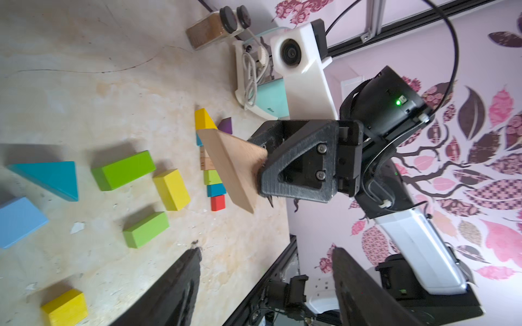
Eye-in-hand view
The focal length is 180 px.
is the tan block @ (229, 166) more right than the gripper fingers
no
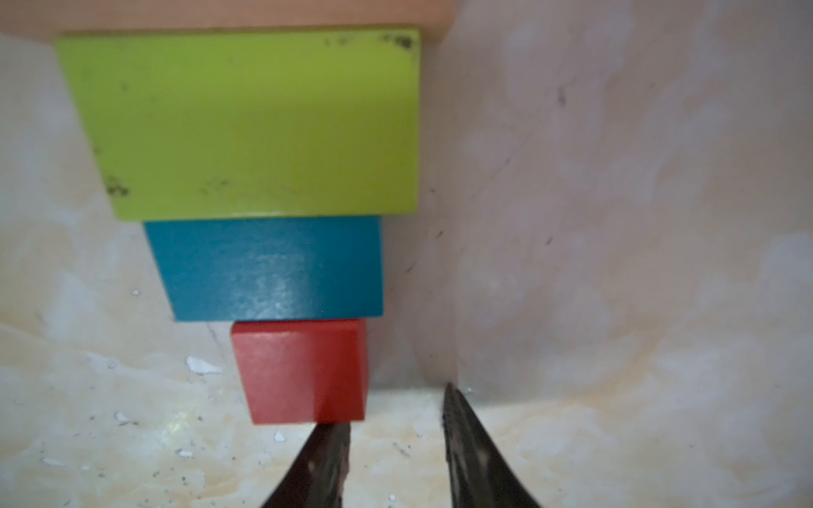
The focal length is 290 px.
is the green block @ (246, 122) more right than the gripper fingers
no
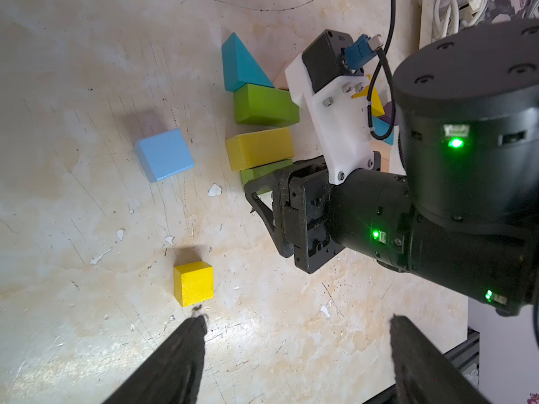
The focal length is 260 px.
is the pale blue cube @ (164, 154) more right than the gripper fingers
no
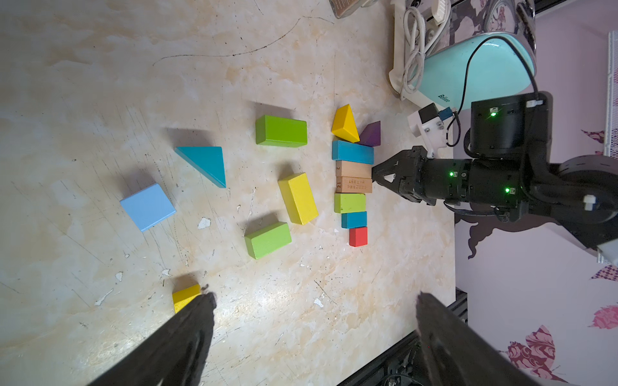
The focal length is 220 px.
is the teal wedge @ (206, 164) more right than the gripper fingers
no
